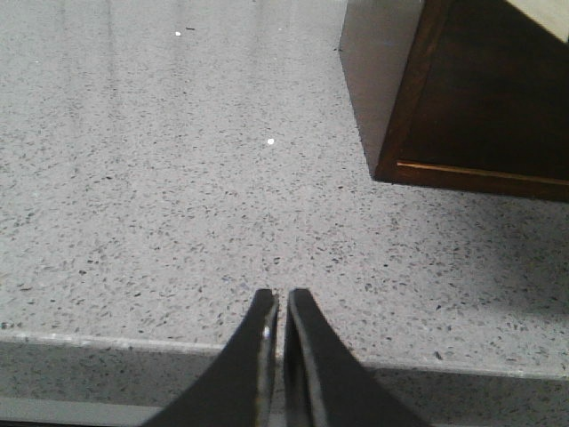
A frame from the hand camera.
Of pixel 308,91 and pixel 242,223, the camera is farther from pixel 308,91.
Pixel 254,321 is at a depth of 92 mm.
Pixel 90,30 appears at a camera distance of 406 mm.
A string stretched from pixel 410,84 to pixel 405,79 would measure 3 mm.
